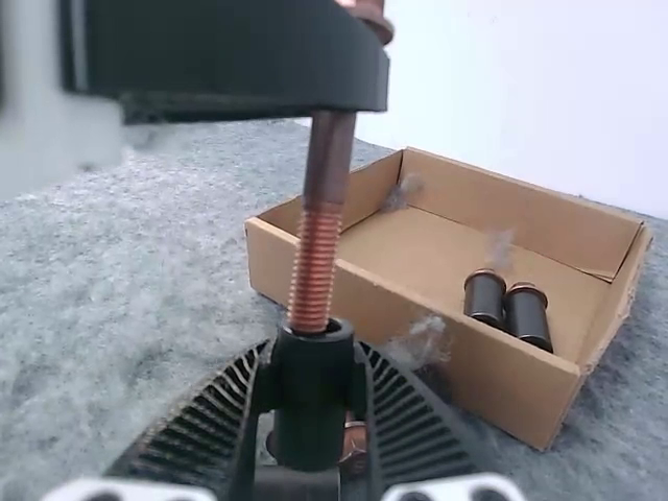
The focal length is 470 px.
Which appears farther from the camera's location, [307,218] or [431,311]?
[431,311]

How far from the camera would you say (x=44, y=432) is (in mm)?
166

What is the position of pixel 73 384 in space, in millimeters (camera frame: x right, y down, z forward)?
(-106, 53, 186)

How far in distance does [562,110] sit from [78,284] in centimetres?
36.2

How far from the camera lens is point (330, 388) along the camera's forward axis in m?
0.115

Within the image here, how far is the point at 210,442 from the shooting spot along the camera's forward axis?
8.6 cm

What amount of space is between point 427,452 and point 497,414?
0.109 metres

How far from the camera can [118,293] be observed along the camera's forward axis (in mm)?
238

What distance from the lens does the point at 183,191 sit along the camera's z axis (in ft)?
1.139

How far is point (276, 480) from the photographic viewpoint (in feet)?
0.435

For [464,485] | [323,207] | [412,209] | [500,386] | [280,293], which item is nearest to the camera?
[464,485]

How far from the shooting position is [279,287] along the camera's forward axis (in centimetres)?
23.2

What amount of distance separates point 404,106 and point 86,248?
30.1 centimetres

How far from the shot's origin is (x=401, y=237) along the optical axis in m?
0.308

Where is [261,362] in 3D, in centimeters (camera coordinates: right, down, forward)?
(-2.0, 2.7, 11.3)

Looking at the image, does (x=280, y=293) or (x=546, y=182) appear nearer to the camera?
(x=280, y=293)

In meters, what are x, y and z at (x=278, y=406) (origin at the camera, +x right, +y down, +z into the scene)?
(-0.017, 0.039, 0.118)

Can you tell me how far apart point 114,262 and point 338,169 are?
20.3cm

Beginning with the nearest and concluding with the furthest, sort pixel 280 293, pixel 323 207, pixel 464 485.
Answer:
pixel 464 485
pixel 323 207
pixel 280 293

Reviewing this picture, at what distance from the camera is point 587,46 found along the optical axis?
13.85 inches

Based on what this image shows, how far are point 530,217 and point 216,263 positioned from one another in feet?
0.631

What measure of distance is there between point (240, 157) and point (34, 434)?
292 mm
